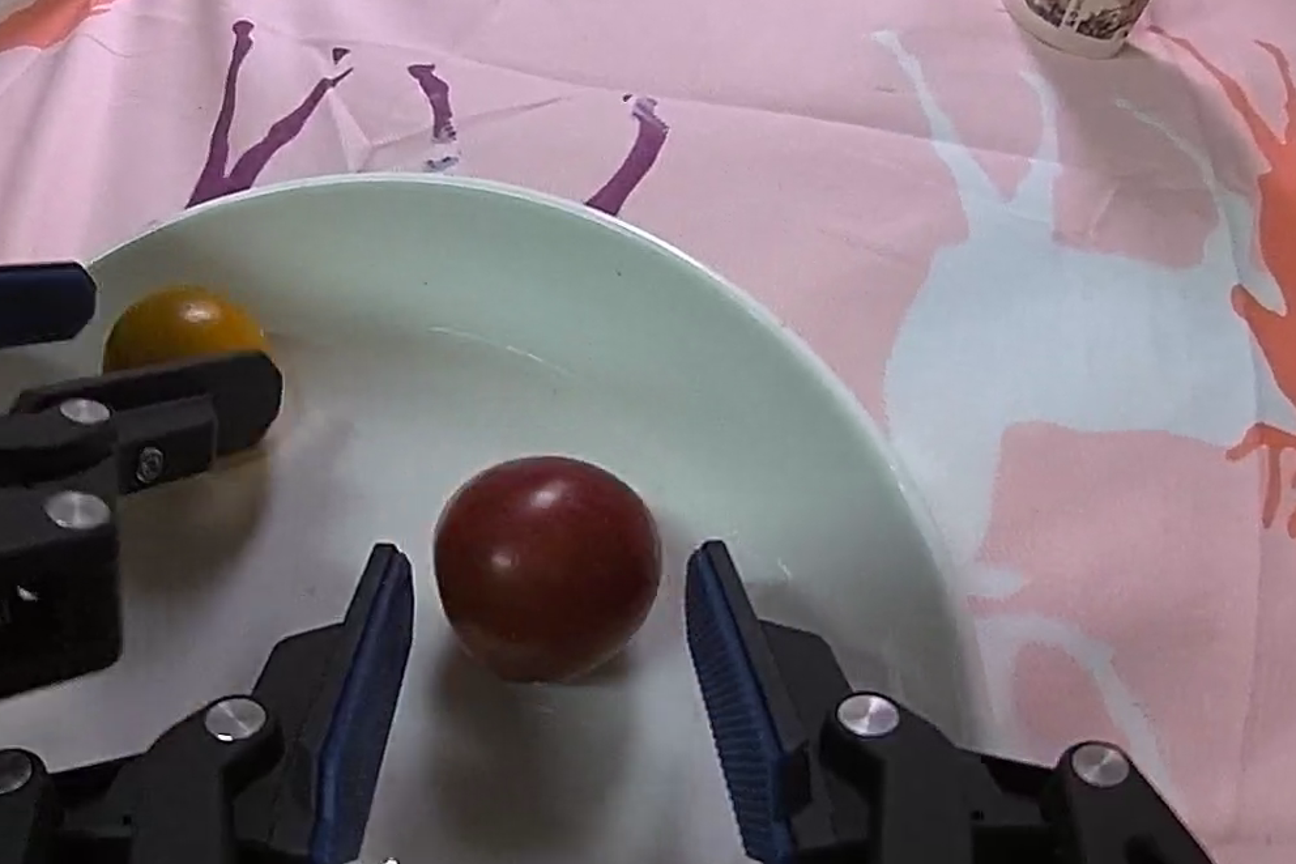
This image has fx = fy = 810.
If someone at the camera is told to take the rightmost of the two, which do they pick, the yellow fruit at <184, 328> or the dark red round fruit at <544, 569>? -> The dark red round fruit.
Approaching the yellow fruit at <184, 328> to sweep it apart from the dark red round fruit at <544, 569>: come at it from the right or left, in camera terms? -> Right.
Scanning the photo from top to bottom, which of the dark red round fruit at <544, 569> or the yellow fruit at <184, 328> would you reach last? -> The dark red round fruit.
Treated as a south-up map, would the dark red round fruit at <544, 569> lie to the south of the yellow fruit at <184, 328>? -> No.
